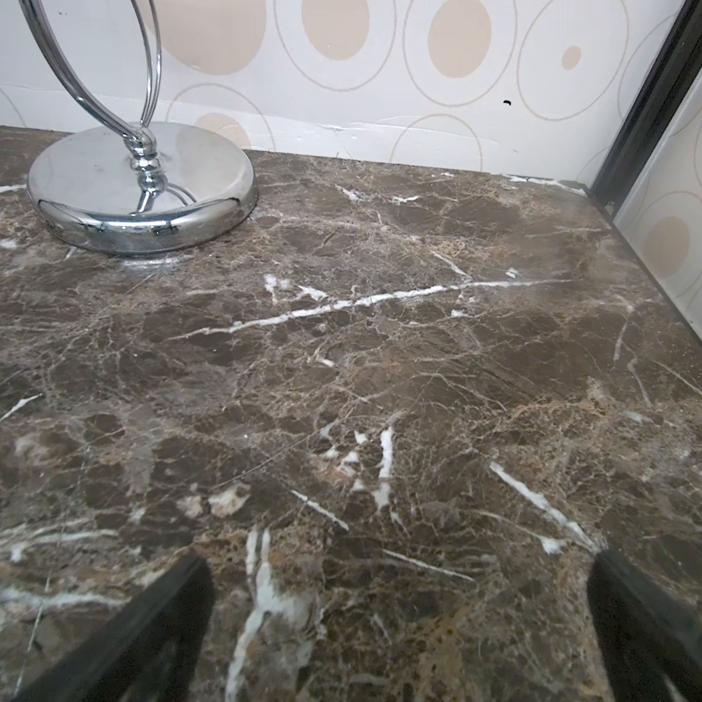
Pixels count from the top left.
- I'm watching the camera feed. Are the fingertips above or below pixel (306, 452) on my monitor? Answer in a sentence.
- In the 2D image, the fingertips are below pixel (306, 452).
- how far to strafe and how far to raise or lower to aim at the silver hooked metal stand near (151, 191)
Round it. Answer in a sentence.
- Move the gripper 0.17 m left and 0.06 m up.
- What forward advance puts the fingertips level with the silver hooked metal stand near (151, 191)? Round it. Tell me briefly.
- The silver hooked metal stand near (151, 191): 0.22 m.
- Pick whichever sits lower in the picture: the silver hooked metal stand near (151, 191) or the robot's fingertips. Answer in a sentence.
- The robot's fingertips are lower in the picture.
